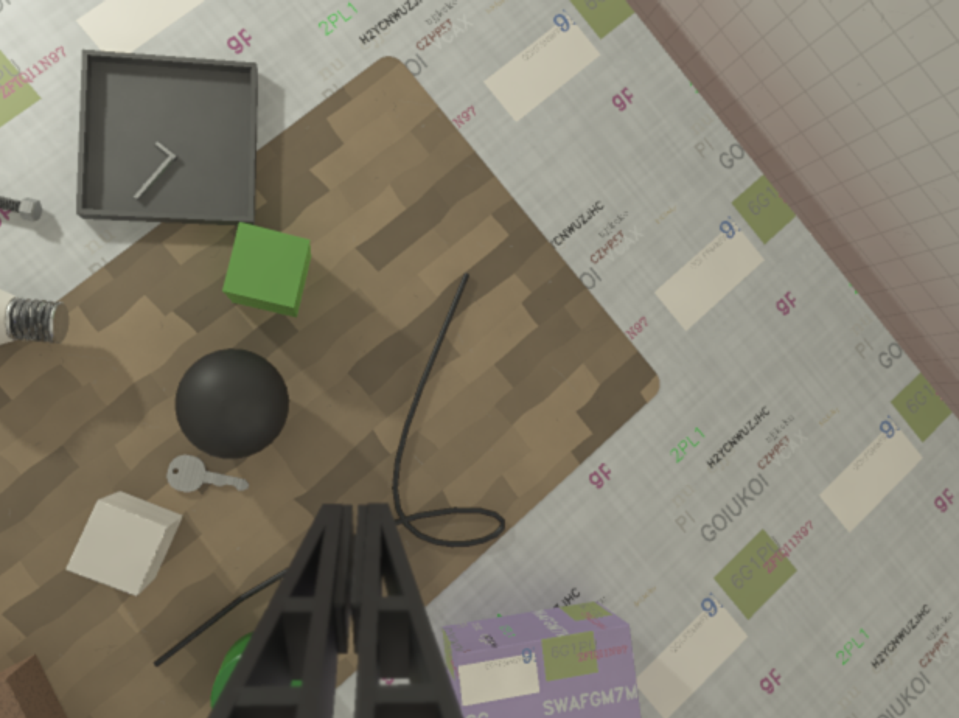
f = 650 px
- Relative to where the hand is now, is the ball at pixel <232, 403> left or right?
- left
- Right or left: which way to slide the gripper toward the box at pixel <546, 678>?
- right
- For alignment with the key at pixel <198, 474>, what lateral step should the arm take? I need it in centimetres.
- left by 12.1 cm
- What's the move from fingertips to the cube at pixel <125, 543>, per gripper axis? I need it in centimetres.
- left by 14.9 cm; down by 17.0 cm; forward by 16.3 cm
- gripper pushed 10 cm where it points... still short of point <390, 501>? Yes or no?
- yes
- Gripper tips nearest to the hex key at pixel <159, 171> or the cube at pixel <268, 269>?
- the cube
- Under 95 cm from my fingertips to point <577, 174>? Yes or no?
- yes
